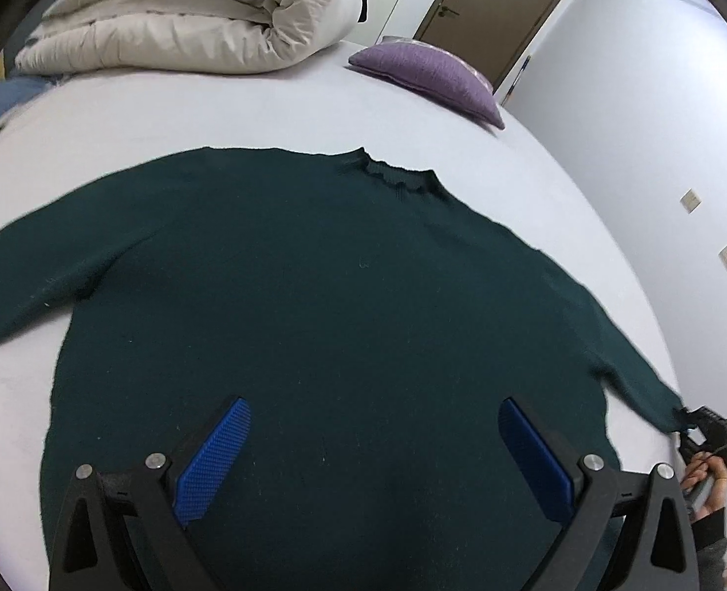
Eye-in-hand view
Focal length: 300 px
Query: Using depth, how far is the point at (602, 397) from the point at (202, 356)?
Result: ~36 centimetres.
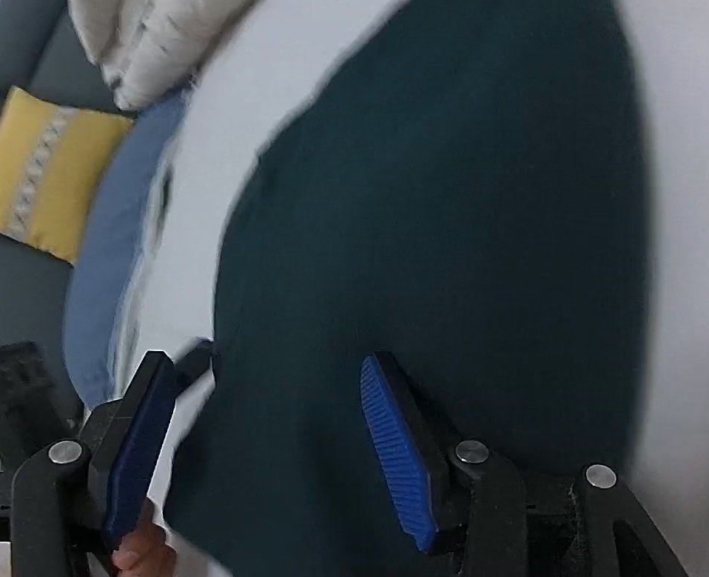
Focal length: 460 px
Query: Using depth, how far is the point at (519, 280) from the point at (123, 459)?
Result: ~11 centimetres.
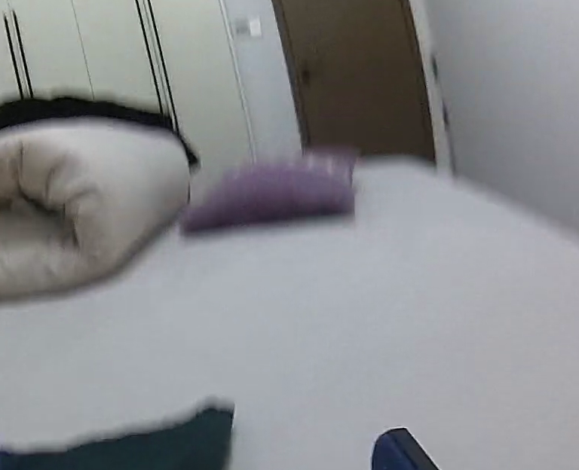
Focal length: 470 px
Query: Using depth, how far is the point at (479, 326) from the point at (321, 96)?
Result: ~255 centimetres.
